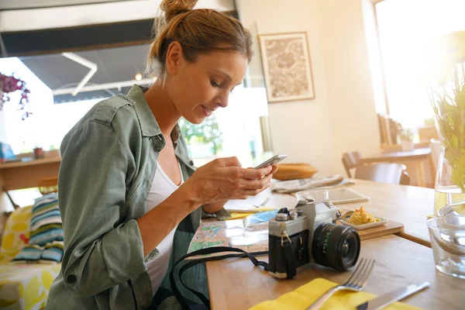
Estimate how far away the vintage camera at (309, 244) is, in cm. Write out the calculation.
Endpoints: (268, 241), (360, 241)
True size: about 16.8 cm
Apparent size = 360 - 268 = 92 px
Focal length: about 360 px
Distance = focal length * true size / apparent size = 360 * 16.8 / 92 = 65.7 cm
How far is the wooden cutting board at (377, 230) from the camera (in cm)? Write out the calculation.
Endpoints: (358, 234), (403, 225)
True size: about 10.8 cm
Apparent size = sqrt((403 - 358)^2 + (234 - 225)^2) = 46 px
Distance = focal length * true size / apparent size = 360 * 10.8 / 46 = 84.5 cm
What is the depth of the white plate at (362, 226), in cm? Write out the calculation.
Endpoints: (339, 223), (387, 221)
True size: about 11.3 cm
Apparent size = sqrt((387 - 339)^2 + (223 - 221)^2) = 48 px
Distance = focal length * true size / apparent size = 360 * 11.3 / 48 = 84.8 cm
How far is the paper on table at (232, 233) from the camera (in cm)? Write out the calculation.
Endpoints: (187, 252), (277, 210)
True size: about 27.3 cm
Apparent size = sqrt((277 - 187)^2 + (252 - 210)^2) = 99 px
Distance = focal length * true size / apparent size = 360 * 27.3 / 99 = 99.3 cm
